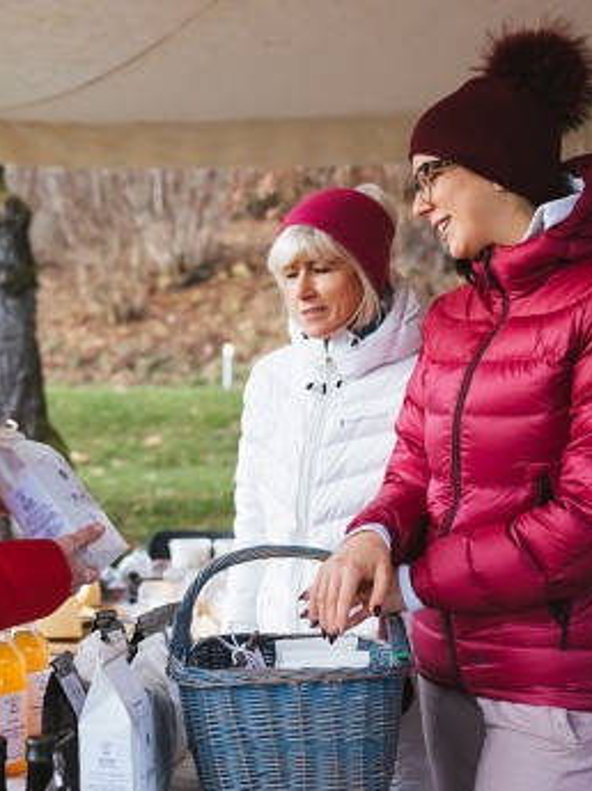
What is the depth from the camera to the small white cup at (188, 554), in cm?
437.9
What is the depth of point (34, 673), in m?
2.417
